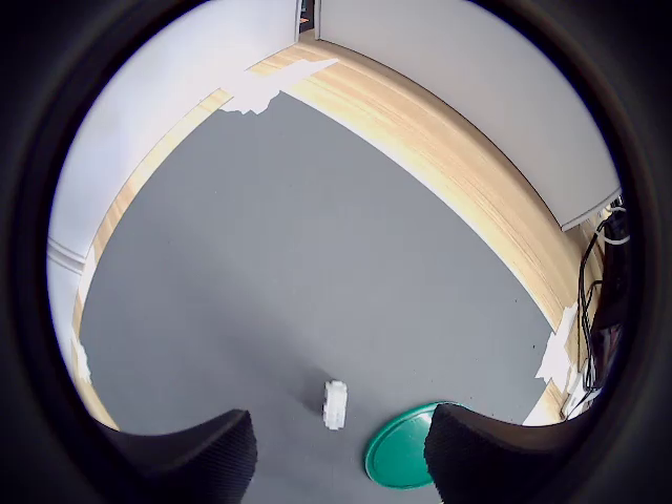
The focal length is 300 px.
Where along the depth axis is the terminal located at <336, 404>, counting from the camera?

Approximately 0.141 meters.

What distance is the lid located at <411, 462> from the camera at?

Approximately 0.147 meters.

What's the camera depth reading for point <210, 297>?

Approximately 0.170 meters.

Report the point-to-point distance between the lid located at <411, 462> and the terminal located at <336, 404>.

Approximately 0.083 meters.

Does point <337, 321> appear deeper in the image than point <369, 89>? Reply YES or NO.

NO.

